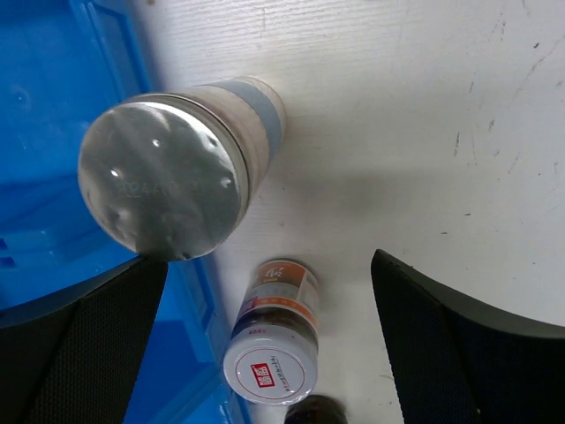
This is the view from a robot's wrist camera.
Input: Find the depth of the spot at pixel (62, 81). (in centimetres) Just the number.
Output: 24.9
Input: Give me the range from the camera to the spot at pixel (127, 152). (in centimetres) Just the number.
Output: 11.4
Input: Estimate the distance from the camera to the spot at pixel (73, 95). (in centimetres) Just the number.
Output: 25.2
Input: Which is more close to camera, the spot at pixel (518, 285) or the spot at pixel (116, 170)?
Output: spot at pixel (116, 170)
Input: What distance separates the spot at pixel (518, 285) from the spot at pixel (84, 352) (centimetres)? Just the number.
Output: 31.3
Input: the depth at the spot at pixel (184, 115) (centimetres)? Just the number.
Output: 10.8
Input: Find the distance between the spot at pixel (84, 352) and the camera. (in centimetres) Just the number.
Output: 8.9
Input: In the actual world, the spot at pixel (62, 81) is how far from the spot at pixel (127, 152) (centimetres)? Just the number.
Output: 19.0
